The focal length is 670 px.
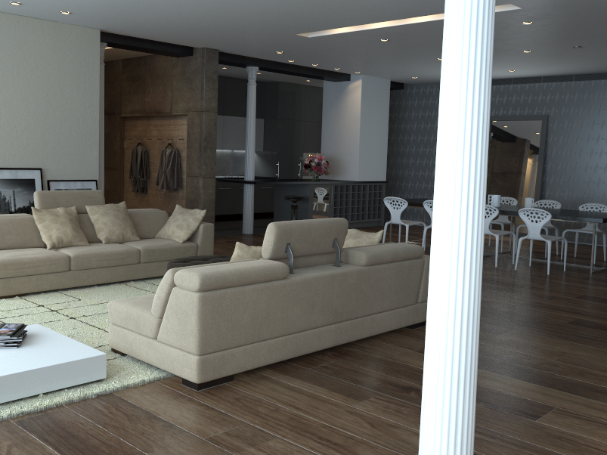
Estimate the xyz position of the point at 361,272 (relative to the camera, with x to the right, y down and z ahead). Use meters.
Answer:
(0.43, 0.33, 4.97)

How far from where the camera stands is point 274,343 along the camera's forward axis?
4.36m

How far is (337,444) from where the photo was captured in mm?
3317

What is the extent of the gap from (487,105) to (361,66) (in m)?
9.82

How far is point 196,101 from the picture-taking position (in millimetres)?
10296

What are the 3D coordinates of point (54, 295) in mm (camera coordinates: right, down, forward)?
(-2341, 637, 6257)

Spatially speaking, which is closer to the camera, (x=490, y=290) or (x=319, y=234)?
(x=319, y=234)

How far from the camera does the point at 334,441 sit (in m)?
3.35

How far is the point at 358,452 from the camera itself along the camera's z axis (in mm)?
3235

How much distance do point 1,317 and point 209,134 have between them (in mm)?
5509

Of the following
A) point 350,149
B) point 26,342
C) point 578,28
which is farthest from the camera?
point 350,149

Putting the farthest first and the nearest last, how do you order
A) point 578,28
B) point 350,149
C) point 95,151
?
point 350,149
point 95,151
point 578,28

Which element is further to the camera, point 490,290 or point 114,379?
point 490,290

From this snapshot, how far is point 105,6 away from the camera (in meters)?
7.38

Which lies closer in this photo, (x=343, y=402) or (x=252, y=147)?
(x=343, y=402)

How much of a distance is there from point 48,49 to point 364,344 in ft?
19.0

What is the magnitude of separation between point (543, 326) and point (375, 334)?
5.53ft

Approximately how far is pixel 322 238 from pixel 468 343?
2661mm

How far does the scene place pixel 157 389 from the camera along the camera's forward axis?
155 inches

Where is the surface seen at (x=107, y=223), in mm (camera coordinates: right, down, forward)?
(-2115, -45, 7179)

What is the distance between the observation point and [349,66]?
11.8 meters

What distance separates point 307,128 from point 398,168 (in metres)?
2.29

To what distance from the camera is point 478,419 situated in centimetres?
372
